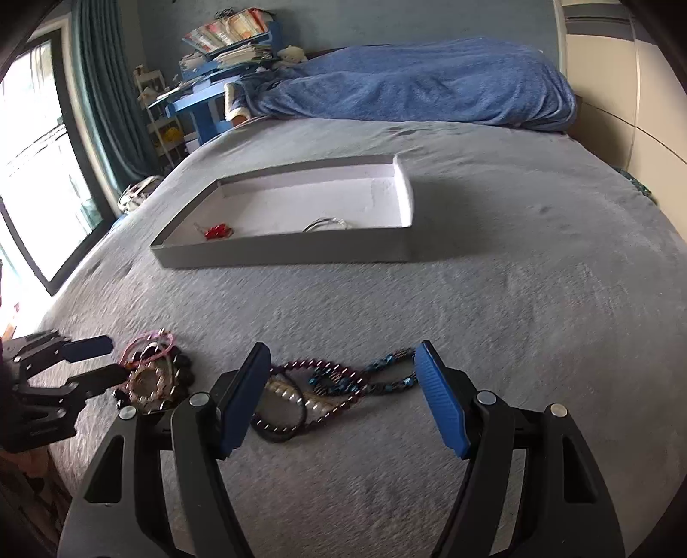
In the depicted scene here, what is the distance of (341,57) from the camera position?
2.905 feet

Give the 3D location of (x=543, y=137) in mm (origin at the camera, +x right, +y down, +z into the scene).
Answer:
(662, -470, 567)

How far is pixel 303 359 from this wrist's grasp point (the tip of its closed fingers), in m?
0.053

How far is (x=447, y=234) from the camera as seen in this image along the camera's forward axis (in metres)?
0.252

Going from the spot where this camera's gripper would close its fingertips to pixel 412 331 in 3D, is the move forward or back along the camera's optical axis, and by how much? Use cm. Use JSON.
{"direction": "forward", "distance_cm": 4.8}

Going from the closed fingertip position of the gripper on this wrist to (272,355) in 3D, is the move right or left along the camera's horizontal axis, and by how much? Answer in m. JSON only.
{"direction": "left", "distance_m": 0.049}

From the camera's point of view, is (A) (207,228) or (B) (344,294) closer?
(B) (344,294)

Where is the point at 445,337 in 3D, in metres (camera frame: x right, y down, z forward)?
(0.072, 0.038, 0.169)

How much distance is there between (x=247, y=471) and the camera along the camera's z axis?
11.7 centimetres

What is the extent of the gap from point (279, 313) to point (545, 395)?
0.205 m

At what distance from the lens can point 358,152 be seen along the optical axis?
47.2cm

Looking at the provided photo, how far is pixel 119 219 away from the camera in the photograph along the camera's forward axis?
1.378 metres

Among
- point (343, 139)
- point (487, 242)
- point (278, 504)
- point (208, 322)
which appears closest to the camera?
point (278, 504)

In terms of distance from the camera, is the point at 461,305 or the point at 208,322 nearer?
the point at 461,305

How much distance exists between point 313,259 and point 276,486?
184mm

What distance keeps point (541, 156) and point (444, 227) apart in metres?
0.465

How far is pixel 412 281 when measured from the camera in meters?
0.212

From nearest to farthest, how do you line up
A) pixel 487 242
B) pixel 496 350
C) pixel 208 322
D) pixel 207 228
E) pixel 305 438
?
1. pixel 305 438
2. pixel 496 350
3. pixel 208 322
4. pixel 487 242
5. pixel 207 228

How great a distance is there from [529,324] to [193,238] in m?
0.388

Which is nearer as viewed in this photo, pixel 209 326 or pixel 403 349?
pixel 403 349

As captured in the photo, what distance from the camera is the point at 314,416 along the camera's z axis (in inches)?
5.59

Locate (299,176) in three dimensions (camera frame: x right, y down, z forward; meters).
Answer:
(-0.060, -0.157, 0.368)

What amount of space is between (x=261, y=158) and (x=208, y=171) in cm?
14.1

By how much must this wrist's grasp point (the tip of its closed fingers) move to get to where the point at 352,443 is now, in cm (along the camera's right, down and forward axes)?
(0.6, 5.4, -0.2)

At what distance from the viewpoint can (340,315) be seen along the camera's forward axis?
0.646ft

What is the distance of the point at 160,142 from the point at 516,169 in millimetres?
2331

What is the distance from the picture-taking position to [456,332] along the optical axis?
17.0 cm
